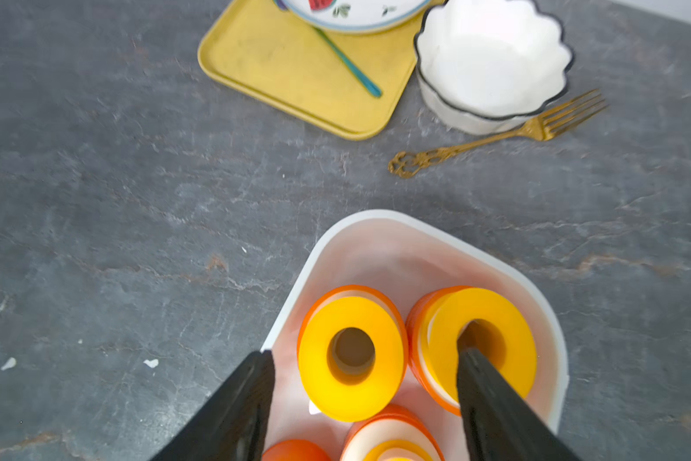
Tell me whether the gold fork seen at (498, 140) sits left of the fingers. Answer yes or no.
no

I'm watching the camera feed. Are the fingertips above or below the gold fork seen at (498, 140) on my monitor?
below

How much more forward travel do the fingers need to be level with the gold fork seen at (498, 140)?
216 millimeters

